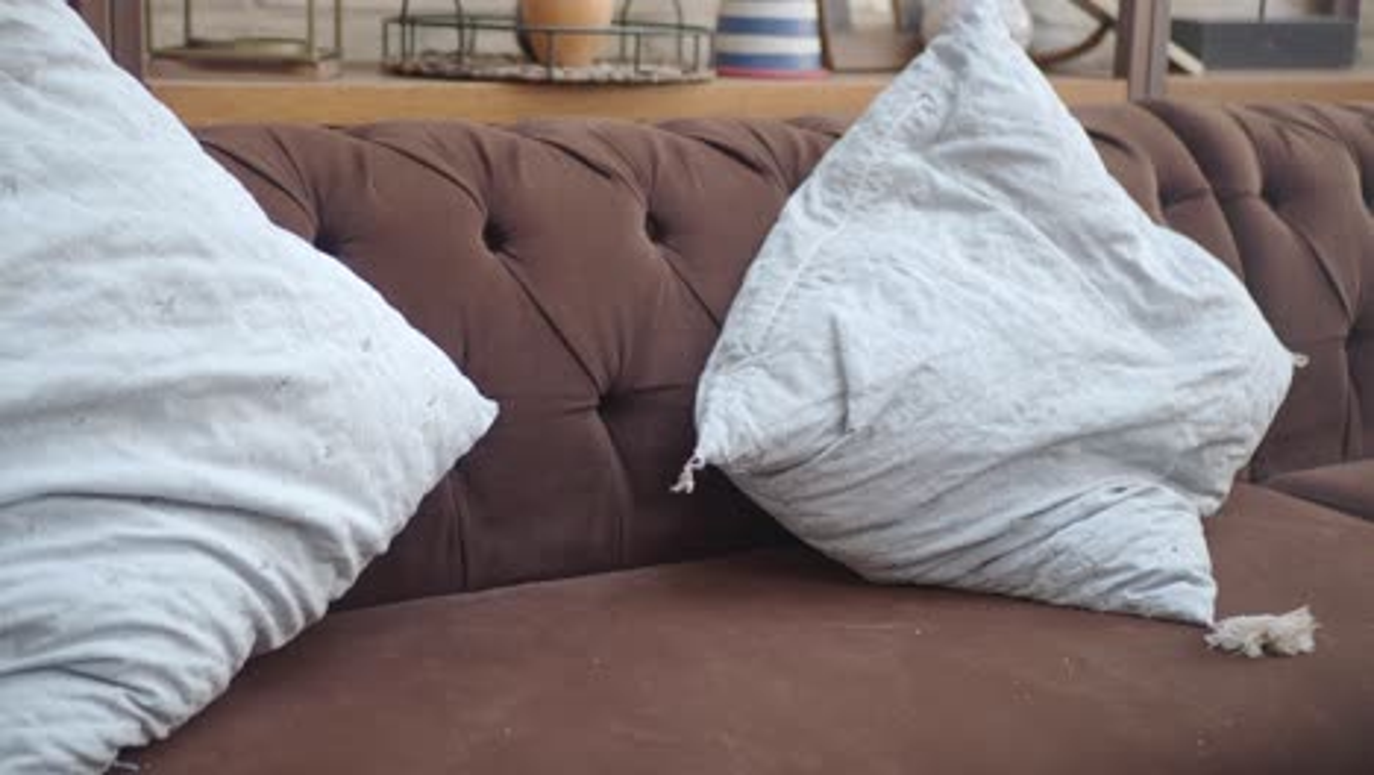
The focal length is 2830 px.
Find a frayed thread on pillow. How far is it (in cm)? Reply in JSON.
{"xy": [1266, 635], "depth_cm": 168.7}
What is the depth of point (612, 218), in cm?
185.3
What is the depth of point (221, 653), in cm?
152.4
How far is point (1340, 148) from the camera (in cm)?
219.0
